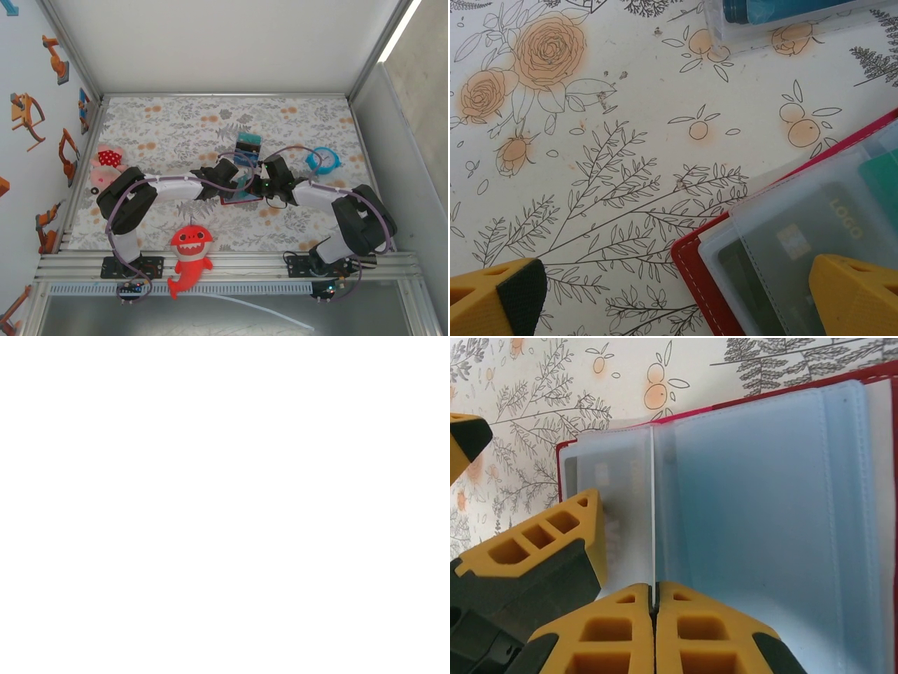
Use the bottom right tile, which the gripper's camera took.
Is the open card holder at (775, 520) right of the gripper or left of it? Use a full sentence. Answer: To grasp the open card holder at (775, 520), the jaws have to slide right.
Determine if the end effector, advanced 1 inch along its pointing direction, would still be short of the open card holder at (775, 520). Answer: nope
